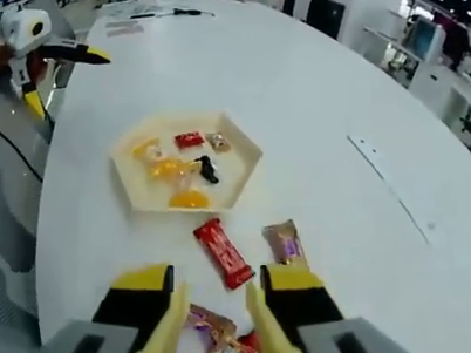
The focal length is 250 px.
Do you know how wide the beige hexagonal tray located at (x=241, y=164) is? In reality, the beige hexagonal tray located at (x=241, y=164) is 20.9 centimeters wide.
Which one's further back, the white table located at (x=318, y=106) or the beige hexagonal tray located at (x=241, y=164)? Comparing the beige hexagonal tray located at (x=241, y=164) and the white table located at (x=318, y=106), the more distant object is the white table.
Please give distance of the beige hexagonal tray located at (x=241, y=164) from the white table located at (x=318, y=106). Taking depth into account, the beige hexagonal tray located at (x=241, y=164) and the white table located at (x=318, y=106) are 29.7 centimeters apart.
